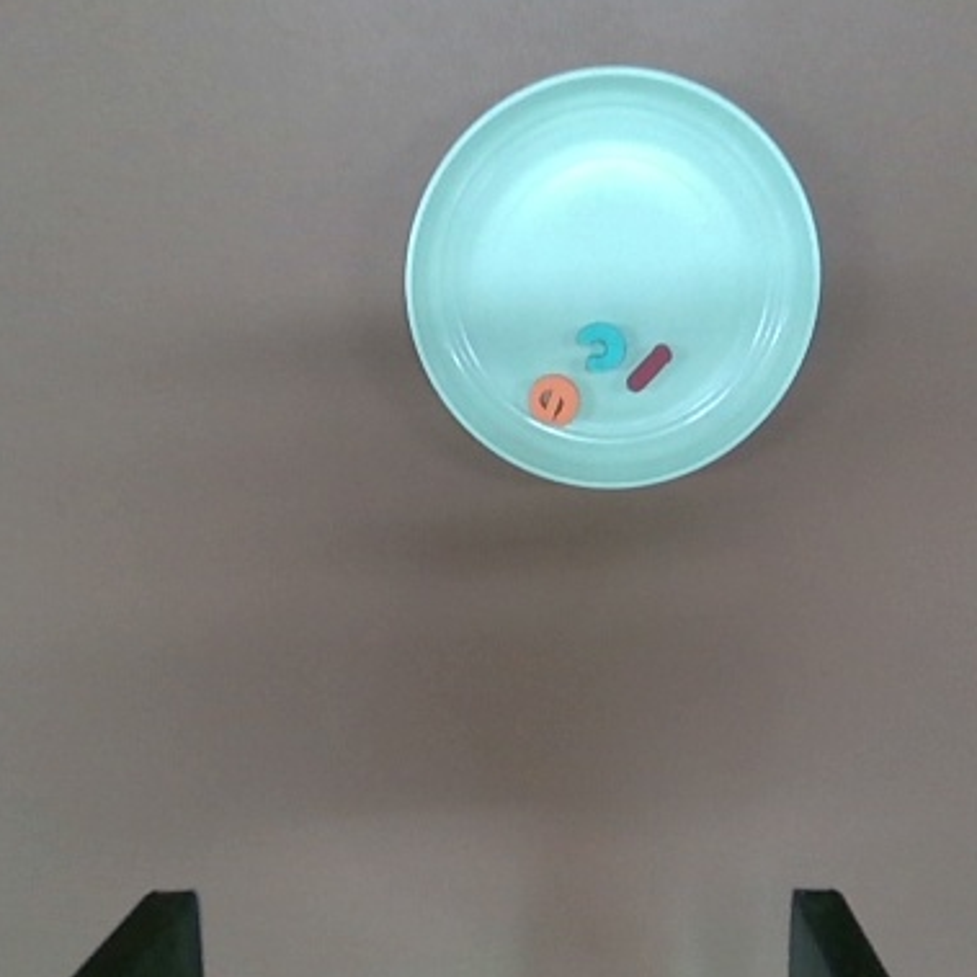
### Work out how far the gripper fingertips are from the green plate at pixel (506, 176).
Roughly 39 cm.

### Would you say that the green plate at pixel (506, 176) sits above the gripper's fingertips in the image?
Yes.

